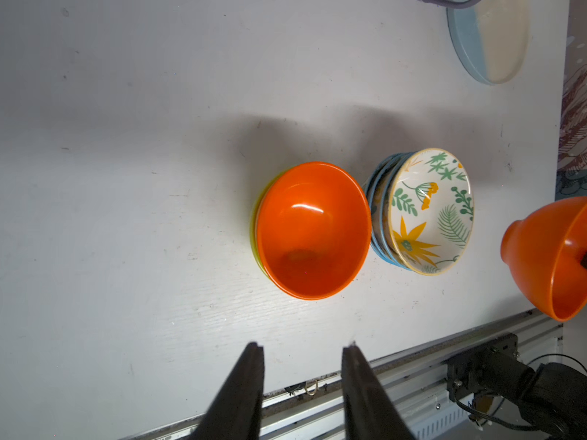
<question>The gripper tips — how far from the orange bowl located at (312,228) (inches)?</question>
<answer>6.8 inches</answer>
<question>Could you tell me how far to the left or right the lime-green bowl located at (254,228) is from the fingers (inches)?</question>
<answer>left 1.7 inches</answer>
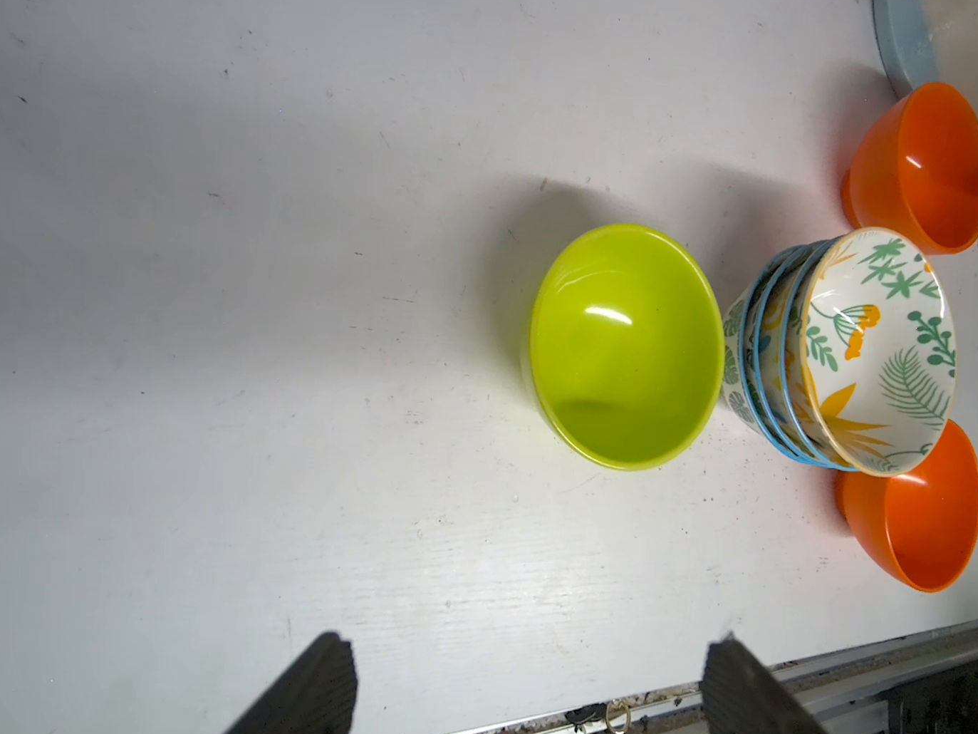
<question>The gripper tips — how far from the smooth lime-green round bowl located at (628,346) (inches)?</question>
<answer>7.9 inches</answer>
